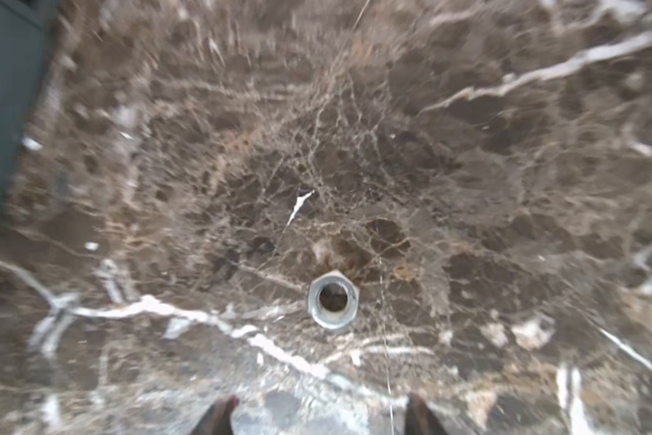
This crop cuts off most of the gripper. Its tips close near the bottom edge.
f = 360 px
### gripper pushed 100 mm where it points... still short of the silver nut? (yes/no)
No

### Verify: TCP axis passes within 30 mm of the silver nut. (yes/no)
Yes

